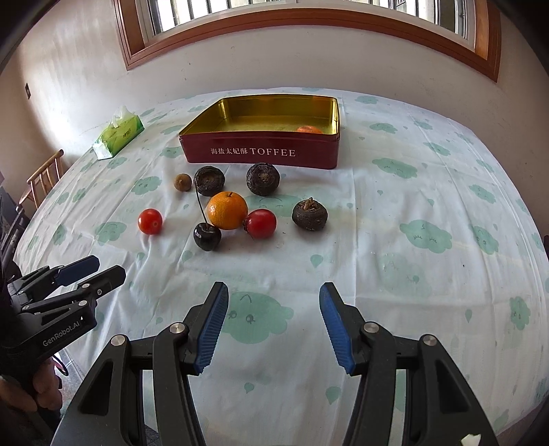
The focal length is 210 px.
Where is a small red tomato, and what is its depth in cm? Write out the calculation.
Pixel: (260, 223)
Endpoints: (243, 223), (276, 223)
Size in the image = 276 − 243 = 33 px
True size ≈ 3.0 cm
Distance from the camera = focal length × true size / size in the image = 210 × 3.0 / 33 = 19.1 cm
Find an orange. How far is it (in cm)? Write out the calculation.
Pixel: (227, 208)
Endpoints: (206, 210), (247, 210)
Size in the image = 247 − 206 = 41 px
True size ≈ 4.0 cm
Distance from the camera = focal length × true size / size in the image = 210 × 4.0 / 41 = 20.5 cm
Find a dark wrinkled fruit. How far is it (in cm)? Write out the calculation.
Pixel: (309, 214)
Endpoints: (295, 205), (324, 225)
Size in the image = √((324 − 295)² + (225 − 205)²) = 35 px
True size ≈ 3.4 cm
Distance from the camera = focal length × true size / size in the image = 210 × 3.4 / 35 = 20.4 cm
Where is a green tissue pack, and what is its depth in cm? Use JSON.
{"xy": [124, 126], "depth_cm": 39.6}
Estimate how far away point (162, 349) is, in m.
0.059
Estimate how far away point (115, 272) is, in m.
0.147
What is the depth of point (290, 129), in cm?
34.1
